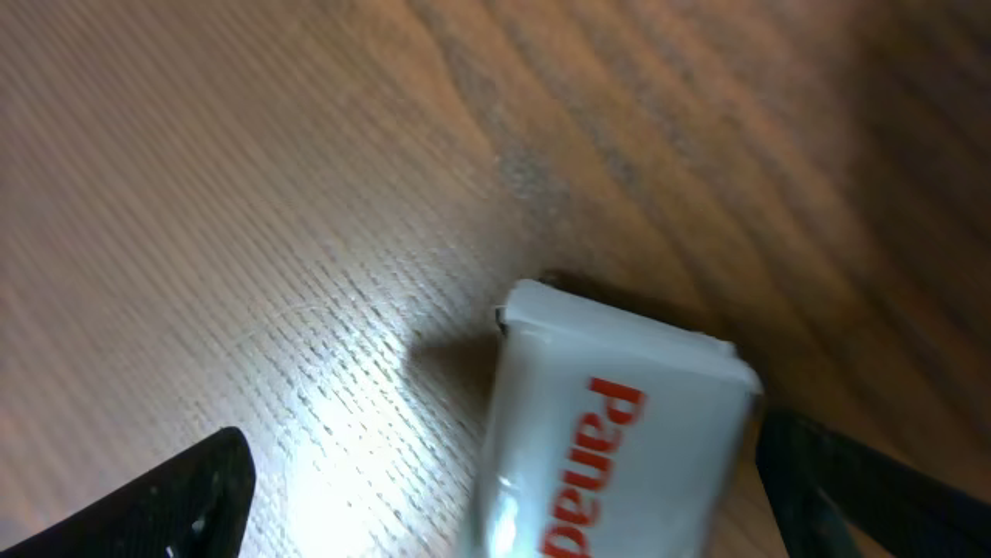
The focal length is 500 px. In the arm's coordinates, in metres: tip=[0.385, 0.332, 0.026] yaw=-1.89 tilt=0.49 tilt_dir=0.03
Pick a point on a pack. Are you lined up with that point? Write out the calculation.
Pack: at (621, 427)
Where the gripper would land: (494, 454)
Offset right in the image ≈ 0.024 m
Offset up in the image ≈ 0.007 m
Image right, in the arm's axes = (cos(yaw), sin(yaw)) = (cos(-1.89), sin(-1.89)) = (-0.314, -0.949)
Image up, in the arm's axes = (-sin(yaw), cos(yaw)) = (0.949, -0.314)
Move = offset right × image right + offset up × image up = 0.024 × (-0.314, -0.949) + 0.007 × (0.949, -0.314) = (-0.001, -0.025) m
Goal = tip + move = (0.385, 0.332) + (-0.001, -0.025) = (0.384, 0.307) m
Distance to move = √((-0.001)² + (-0.025)²) = 0.025 m
Lined up (within 0.02 m)? 0.025 ≥ 0.02, so no
